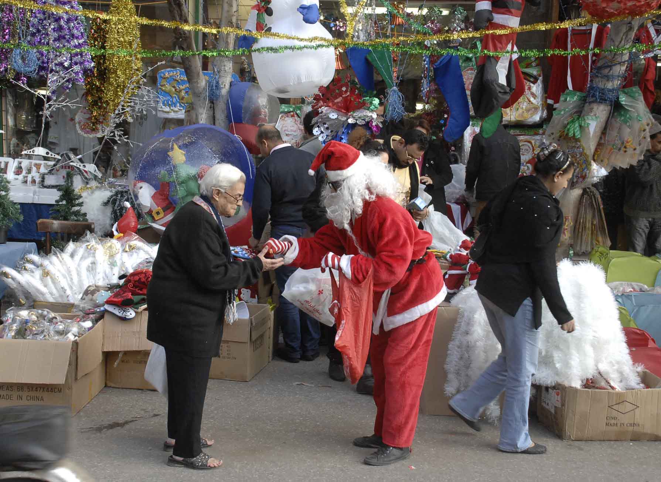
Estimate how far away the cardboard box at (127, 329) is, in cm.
460.9
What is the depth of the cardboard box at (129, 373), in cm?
475.0
